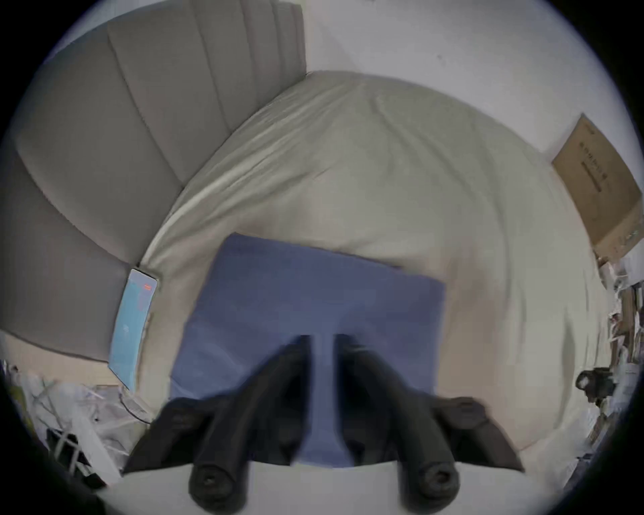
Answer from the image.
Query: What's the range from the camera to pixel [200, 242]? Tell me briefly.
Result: Roughly 21.0 cm.
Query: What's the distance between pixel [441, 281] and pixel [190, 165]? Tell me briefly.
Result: Just about 40.8 cm.
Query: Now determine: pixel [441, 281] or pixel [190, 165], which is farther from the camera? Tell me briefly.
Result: Pixel [190, 165] is more distant.
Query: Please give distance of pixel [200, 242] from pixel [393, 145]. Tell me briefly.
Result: I'd say 34.5 cm.
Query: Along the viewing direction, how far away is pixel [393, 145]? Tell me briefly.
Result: It's about 28.8 cm away.
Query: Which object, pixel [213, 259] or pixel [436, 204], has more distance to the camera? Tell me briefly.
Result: Pixel [436, 204] is farther.
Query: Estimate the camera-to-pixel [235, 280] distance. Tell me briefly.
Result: Pixel [235, 280] sits about 17.7 cm away.
